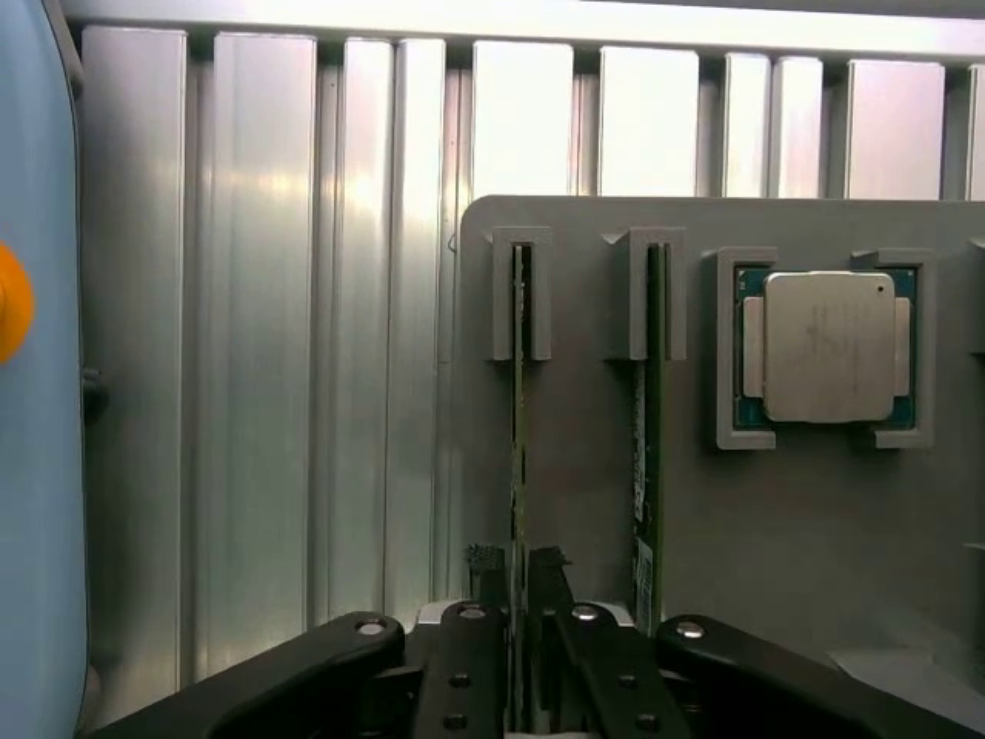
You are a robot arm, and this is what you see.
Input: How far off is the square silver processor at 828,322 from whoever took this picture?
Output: Roughly 17.1 cm from the viewpoint.
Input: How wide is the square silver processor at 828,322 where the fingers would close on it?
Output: Looks like 3.8 cm.
